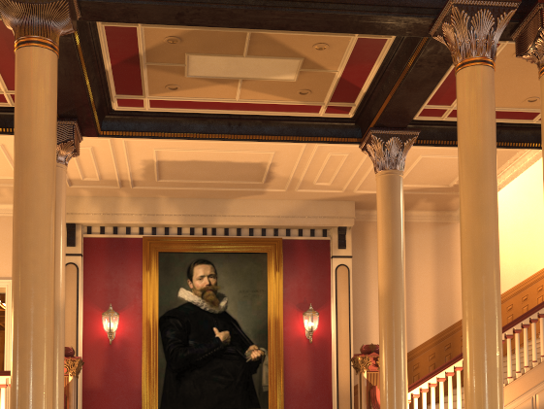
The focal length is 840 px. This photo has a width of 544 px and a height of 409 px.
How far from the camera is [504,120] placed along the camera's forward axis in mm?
11737

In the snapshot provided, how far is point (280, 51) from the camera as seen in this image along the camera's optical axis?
977 cm

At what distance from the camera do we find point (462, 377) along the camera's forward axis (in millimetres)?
15692

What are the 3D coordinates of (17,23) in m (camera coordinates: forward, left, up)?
(7.70, 2.17, 1.48)

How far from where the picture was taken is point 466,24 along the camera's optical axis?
26.5 feet

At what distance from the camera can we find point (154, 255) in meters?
15.4

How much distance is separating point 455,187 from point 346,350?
3446 millimetres

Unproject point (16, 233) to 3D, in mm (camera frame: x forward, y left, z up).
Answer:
(7209, 2125, -254)

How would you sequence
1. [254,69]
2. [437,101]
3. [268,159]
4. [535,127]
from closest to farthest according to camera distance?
[254,69]
[437,101]
[535,127]
[268,159]

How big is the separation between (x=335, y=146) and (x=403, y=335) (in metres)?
3.54

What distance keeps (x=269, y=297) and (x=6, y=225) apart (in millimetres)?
4902

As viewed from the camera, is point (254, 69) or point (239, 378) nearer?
point (254, 69)

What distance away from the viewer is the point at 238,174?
1418cm

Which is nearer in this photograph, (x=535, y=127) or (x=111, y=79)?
(x=111, y=79)

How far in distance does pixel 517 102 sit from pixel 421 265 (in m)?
5.60

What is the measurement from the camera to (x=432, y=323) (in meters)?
15.9

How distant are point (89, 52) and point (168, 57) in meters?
0.86

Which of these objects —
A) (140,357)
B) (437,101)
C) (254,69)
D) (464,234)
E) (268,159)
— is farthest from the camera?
(140,357)

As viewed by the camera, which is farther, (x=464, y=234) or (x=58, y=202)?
(x=58, y=202)

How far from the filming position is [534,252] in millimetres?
16562

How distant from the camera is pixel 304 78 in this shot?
1043 cm

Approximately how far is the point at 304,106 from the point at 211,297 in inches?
207

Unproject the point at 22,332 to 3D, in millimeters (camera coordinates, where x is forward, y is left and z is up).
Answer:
(6947, 2040, -1048)
